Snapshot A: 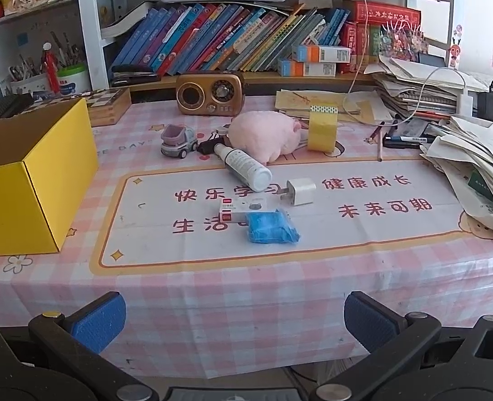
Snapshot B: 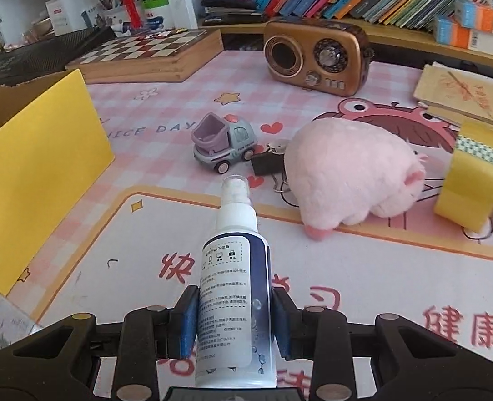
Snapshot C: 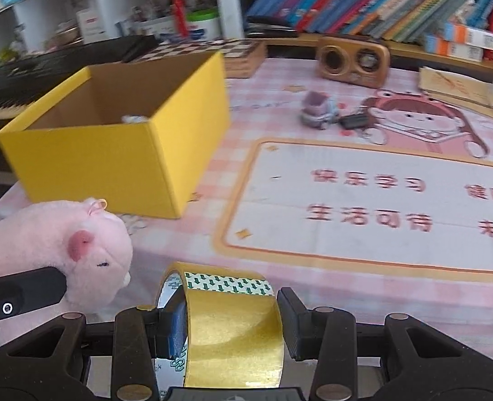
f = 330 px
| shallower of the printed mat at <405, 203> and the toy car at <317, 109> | The printed mat. |
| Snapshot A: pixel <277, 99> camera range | 74.1 cm. |
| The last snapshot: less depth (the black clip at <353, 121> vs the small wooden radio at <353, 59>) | The black clip. |
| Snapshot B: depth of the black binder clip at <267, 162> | 31.1 cm. |
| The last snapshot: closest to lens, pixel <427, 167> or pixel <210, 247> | Pixel <210, 247>. |
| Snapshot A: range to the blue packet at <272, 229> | 35.5 cm. |
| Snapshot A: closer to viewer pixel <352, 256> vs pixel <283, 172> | Pixel <352, 256>. |
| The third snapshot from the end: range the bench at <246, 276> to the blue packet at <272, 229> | 6.0 cm. |
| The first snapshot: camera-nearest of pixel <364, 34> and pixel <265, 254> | Pixel <265, 254>. |
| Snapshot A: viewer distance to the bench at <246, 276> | 32.3 cm. |
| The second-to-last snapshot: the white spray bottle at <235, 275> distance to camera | 12.9 cm. |
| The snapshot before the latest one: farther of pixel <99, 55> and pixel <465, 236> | Pixel <99, 55>. |
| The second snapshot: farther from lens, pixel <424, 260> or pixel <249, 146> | Pixel <249, 146>. |
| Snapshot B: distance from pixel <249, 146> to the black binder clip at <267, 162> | 3.0 cm. |
